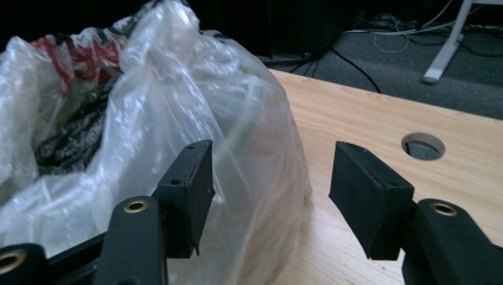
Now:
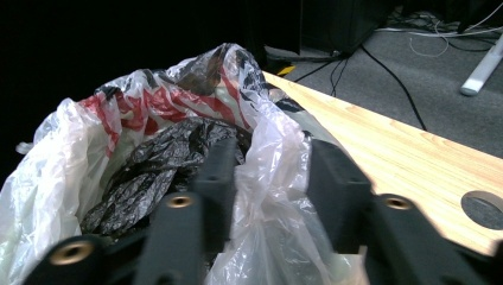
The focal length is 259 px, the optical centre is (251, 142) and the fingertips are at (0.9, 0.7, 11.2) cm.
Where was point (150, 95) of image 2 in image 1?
[101, 49]
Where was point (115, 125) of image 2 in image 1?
[67, 69]
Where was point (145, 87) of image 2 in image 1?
[95, 38]
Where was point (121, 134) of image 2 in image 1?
[74, 80]
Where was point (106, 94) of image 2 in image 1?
[56, 38]
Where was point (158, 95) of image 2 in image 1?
[110, 49]
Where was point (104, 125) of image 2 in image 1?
[55, 65]
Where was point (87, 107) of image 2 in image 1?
[37, 47]
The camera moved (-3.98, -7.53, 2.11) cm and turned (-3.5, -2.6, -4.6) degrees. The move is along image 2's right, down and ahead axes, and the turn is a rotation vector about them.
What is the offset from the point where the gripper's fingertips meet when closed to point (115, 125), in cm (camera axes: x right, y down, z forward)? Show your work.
Same point in image 1: (67, 69)
Lens distortion: small
Without the rotation = (67, 69) rotated by (3.5, 2.6, 4.6) degrees = (88, 40)
Disparity in y = 40 − 125 = -85 px
Pixels from centre = 40 − 142 = -102 px
Depth = (focal length × move down − pixels from centre × move ahead) ÷ disparity = (259 × (-7.53) − (-102) × 2.11) ÷ (-85) = (-1950.27 − (-215.22)) ÷ (-85) = -1735.05 ÷ (-85) = 20.4 cm
Right of the camera = (x − centre x) × depth ÷ focal length = (115 − 251) × 20.4 ÷ 259 = -10.7 cm
Down from the camera = (y − centre y) × depth ÷ focal length = (125 − 142) × 20.4 ÷ 259 = -1.3 cm
Offset = (right, down, depth) − fingertips = (-10.7, -1.3, 20.4) − (0.9, 0.7, 11.2) = (-11.6, -2.0, 9.2) cm
Is that point where the fingertips would close? no
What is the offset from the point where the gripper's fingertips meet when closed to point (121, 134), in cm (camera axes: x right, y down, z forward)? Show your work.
Same point in image 1: (74, 80)
Lens distortion: small
Without the rotation = (74, 80) rotated by (3.5, 2.6, 4.6) degrees = (94, 52)
Disparity in y = 52 − 134 = -82 px
Pixels from centre = 52 − 142 = -90 px
Depth = (focal length × move down − pixels from centre × move ahead) ÷ disparity = (259 × (-7.53) − (-90) × 2.11) ÷ (-82) = (-1950.27 − (-189.9)) ÷ (-82) = -1760.37 ÷ (-82) = 21.5 cm
Right of the camera = (x − centre x) × depth ÷ focal length = (121 − 251) × 21.5 ÷ 259 = -10.8 cm
Down from the camera = (y − centre y) × depth ÷ focal length = (134 − 142) × 21.5 ÷ 259 = -0.7 cm
Offset = (right, down, depth) − fingertips = (-10.8, -0.7, 21.5) − (0.9, 0.7, 11.2) = (-11.7, -1.4, 10.3) cm
Is that point where the fingertips would close? no
